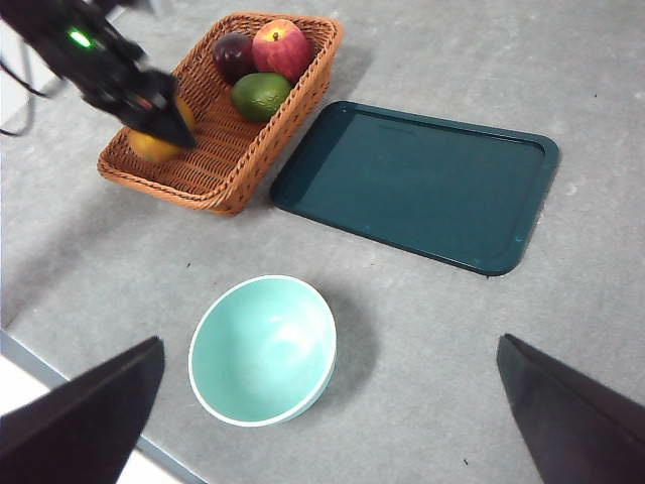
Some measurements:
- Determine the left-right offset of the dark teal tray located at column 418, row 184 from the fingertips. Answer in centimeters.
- 8.9 cm right to line up with the dark teal tray located at column 418, row 184.
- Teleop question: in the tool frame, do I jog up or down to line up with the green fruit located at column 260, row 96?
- In gripper coordinates, the vertical direction toward the green fruit located at column 260, row 96 is up.
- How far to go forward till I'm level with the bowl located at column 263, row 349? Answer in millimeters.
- The bowl located at column 263, row 349: 239 mm.
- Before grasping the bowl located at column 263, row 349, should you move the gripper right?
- no
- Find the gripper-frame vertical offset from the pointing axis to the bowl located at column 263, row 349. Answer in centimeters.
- The up/down move of the end effector in its own frame that lines it up with the bowl located at column 263, row 349 is 16.5 cm down.
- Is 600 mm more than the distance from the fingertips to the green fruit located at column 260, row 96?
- yes
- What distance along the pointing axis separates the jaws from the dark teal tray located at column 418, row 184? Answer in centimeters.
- About 34.7 cm.
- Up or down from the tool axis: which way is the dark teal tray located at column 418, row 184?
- In the end effector's frame, pointing straight at the dark teal tray located at column 418, row 184 requires the gripper to move down.
